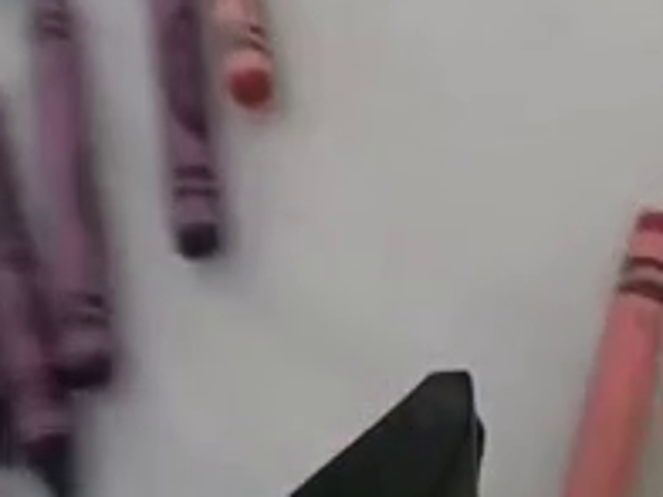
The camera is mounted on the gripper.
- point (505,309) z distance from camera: 17.5 centimetres
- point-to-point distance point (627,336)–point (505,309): 2.2 centimetres
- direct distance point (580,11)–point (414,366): 7.5 centimetres
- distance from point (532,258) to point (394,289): 2.4 centimetres
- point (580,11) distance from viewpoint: 20.0 centimetres
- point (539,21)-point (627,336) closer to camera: point (627,336)
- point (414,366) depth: 17.5 centimetres
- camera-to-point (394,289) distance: 18.3 centimetres
